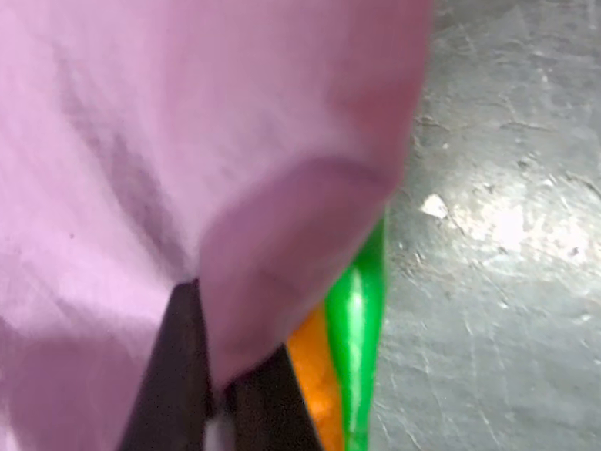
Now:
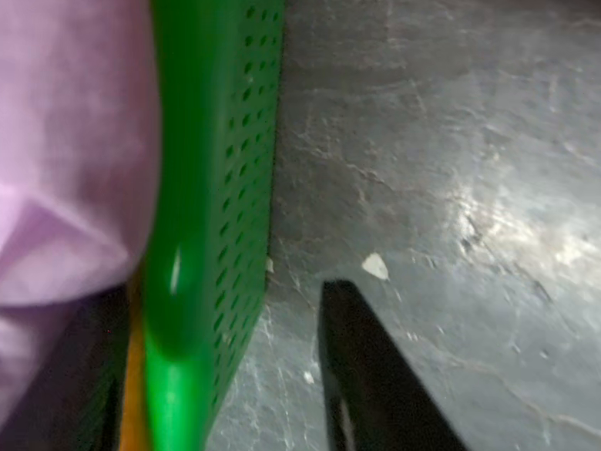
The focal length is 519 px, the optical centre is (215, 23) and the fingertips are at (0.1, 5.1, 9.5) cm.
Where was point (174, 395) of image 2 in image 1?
[360, 297]
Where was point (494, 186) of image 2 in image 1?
[544, 106]
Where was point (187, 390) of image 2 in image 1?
[370, 295]
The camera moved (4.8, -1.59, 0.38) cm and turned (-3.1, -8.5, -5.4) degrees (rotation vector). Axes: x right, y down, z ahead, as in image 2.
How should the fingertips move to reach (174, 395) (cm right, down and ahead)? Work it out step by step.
Same point in image 1: (360, 297)
Lens distortion: small
With the camera's turn undone = (360, 297) rotated by (3.1, 8.5, 5.4) degrees = (415, 291)
Parallax in x = 415 - 174 = 241 px
Pixels from centre = 415 - 215 = 200 px
Depth = (focal length * move right - pixels from centre * move ahead) / parallax = (519 * 4.8 - 200 * 0.38) / 241 = (2491.2 - 76) / 241 = 2415.2 / 241 = 10.0 cm
Right of the camera ~ -0.8 cm
Down from the camera ~ 6.7 cm
Offset = (right, down, depth) - fingertips = (-0.8, 6.7, 10.0) - (0.1, 5.1, 9.5) = (-0.9, 1.6, 0.5) cm
Would the fingertips close on that exact spot? maybe
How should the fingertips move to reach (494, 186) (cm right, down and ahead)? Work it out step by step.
Same point in image 1: (544, 106)
Lens distortion: small
With the camera's turn undone = (544, 106) rotated by (3.1, 8.5, 5.4) degrees = (651, 123)
Parallax in x = 651 - 494 = 157 px
Pixels from centre = 651 - 215 = 436 px
Depth = (focal length * move right - pixels from centre * move ahead) / parallax = (519 * 4.8 - 436 * 0.38) / 157 = (2491.2 - 165.68) / 157 = 2325.52 / 157 = 14.8 cm
Right of the camera ~ 8.0 cm
Down from the camera ~ 4.4 cm
Offset = (right, down, depth) - fingertips = (8.0, 4.4, 14.8) - (0.1, 5.1, 9.5) = (7.9, -0.7, 5.3) cm
Would the fingertips close on that exact spot? no
